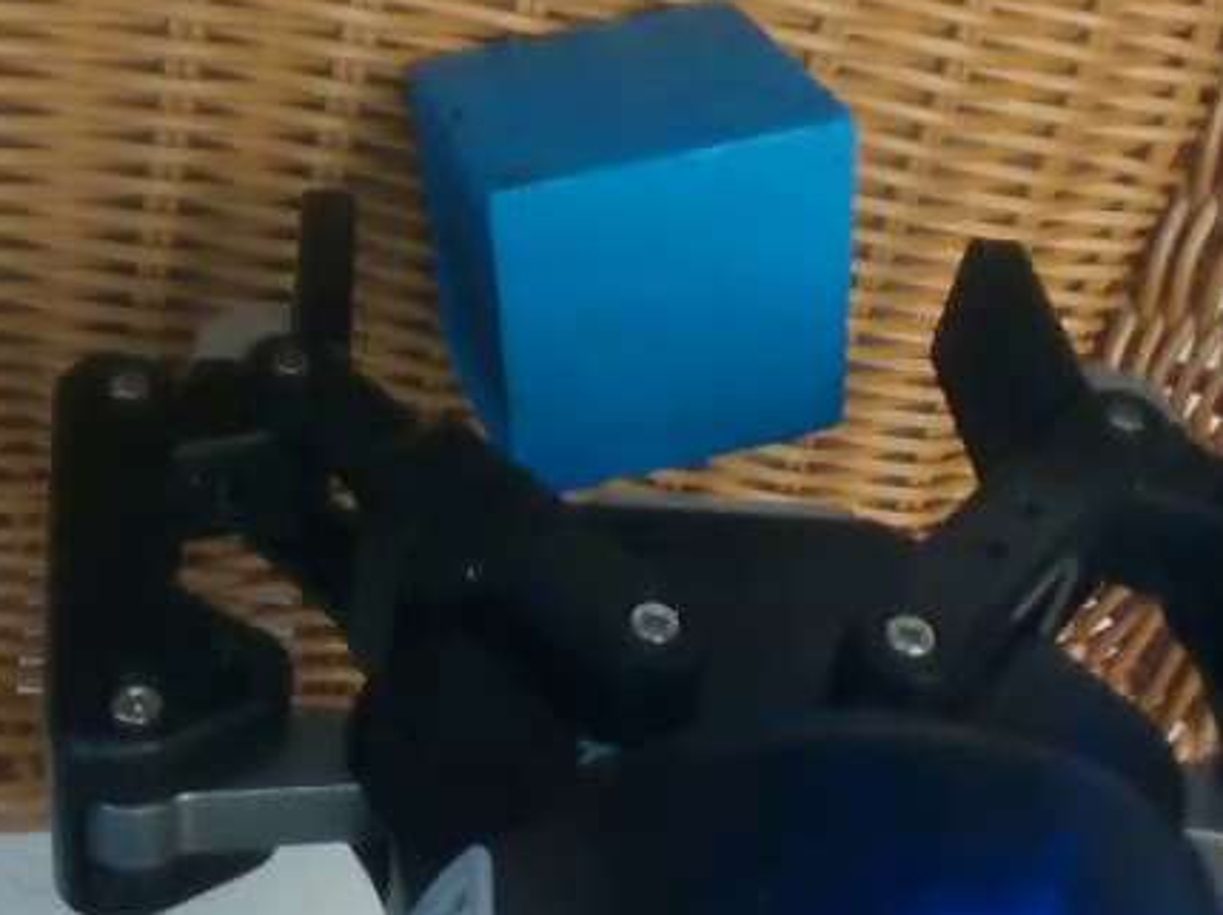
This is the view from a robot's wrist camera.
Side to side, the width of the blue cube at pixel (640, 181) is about 0.062m.
